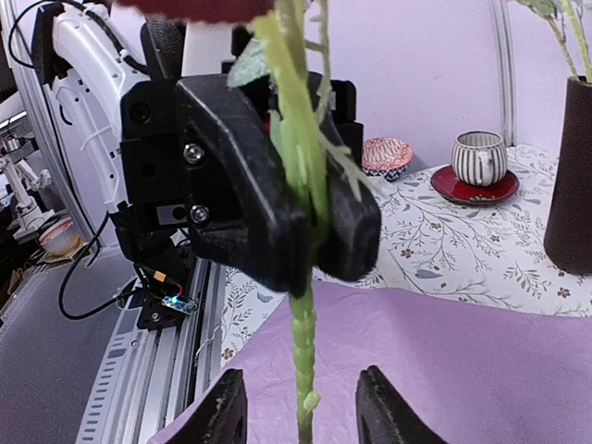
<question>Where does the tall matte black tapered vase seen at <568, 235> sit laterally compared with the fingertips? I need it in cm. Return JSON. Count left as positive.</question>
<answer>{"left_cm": -29.9}</answer>
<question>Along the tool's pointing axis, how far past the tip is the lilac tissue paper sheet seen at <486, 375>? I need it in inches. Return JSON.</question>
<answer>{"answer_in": 3.0}</answer>
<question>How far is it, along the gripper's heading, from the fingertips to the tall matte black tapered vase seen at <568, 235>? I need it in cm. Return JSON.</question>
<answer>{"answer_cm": 16.3}</answer>
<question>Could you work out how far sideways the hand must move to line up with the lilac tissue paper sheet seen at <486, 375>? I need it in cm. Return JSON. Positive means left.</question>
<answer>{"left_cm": -16.2}</answer>
